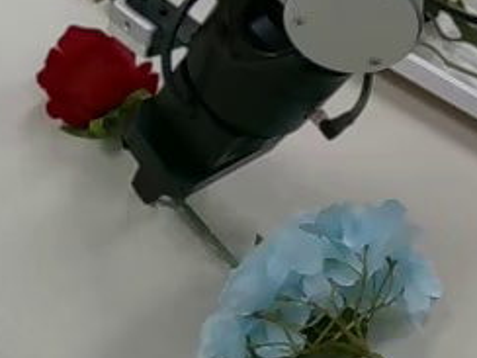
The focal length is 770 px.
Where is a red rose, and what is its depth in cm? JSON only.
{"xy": [85, 77], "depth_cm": 55.5}
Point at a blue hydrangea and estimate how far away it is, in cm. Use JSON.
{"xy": [270, 304], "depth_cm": 45.8}
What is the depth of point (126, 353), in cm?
45.1
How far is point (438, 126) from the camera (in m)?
0.750
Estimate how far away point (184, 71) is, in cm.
44.8
